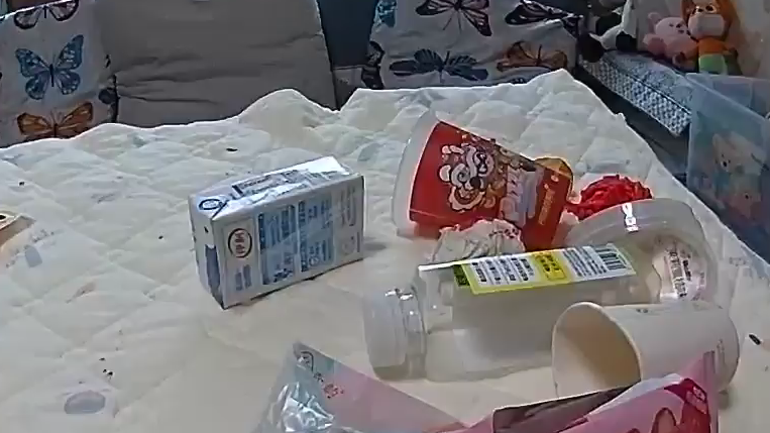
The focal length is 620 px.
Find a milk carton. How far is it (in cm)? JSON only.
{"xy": [276, 230], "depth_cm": 37.7}
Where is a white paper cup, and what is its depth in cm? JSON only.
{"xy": [644, 346], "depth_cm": 24.7}
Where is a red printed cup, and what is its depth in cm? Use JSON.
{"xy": [477, 185], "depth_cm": 40.5}
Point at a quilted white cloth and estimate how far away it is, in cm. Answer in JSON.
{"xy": [84, 326], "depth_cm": 38.3}
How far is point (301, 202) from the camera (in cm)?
37.8
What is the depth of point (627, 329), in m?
0.252
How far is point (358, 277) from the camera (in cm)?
41.1
